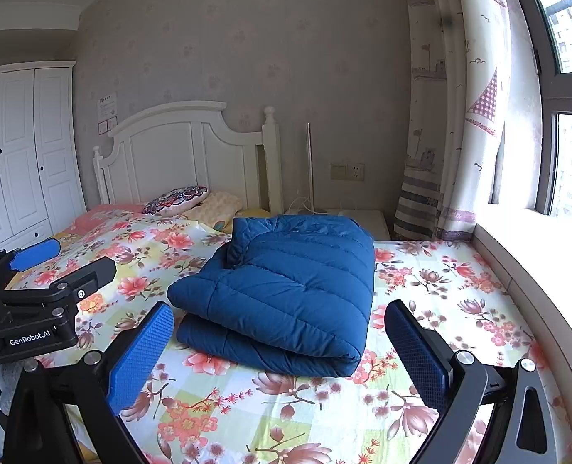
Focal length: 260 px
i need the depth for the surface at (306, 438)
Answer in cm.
Around 21.3 centimetres.
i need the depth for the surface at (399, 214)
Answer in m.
Around 0.986 metres.
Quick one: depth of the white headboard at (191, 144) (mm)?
Around 1418 millimetres.
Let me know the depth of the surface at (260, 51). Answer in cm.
Around 114.9 centimetres.
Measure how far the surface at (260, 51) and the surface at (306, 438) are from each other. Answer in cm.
Around 154.4 centimetres.
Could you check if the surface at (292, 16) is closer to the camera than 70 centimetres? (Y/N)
N.
